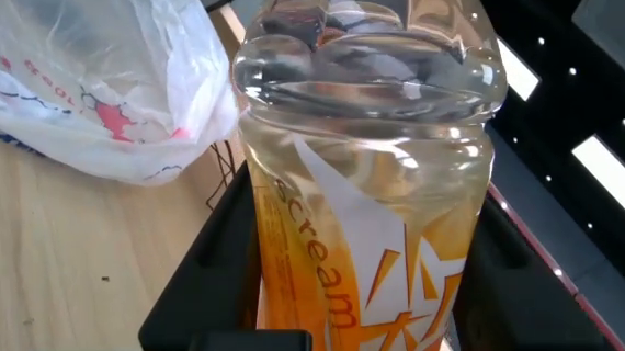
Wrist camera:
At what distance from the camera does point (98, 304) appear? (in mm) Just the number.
243

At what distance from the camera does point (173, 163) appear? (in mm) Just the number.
332

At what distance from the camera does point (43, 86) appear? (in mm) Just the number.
332

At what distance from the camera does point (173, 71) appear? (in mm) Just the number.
416

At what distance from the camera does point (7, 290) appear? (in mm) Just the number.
199

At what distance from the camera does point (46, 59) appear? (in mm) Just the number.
360

